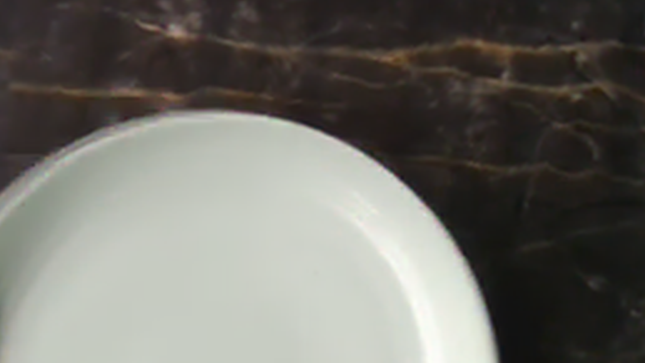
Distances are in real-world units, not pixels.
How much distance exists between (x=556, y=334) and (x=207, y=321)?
5.06 inches

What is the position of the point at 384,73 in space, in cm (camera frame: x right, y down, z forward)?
(2.4, -4.1, 42.3)

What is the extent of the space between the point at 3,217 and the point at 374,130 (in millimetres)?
137

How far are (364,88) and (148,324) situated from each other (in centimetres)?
11.8

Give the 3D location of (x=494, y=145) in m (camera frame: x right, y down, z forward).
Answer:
(0.065, -0.014, 0.422)

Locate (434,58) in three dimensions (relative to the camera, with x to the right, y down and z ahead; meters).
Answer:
(0.042, -0.047, 0.423)

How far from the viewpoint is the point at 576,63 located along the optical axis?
0.424 m

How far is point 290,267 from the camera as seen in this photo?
0.414 meters

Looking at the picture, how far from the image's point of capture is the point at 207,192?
0.409 metres

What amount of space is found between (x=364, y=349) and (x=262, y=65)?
112mm

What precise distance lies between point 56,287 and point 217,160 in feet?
0.244

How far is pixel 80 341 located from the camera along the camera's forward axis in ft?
1.345

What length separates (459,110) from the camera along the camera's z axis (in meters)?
0.422

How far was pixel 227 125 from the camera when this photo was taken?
39.1 cm

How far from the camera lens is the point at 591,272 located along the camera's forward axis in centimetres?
42.0

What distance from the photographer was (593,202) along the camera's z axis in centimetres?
42.1

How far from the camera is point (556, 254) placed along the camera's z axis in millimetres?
420

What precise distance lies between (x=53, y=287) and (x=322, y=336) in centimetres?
9.9
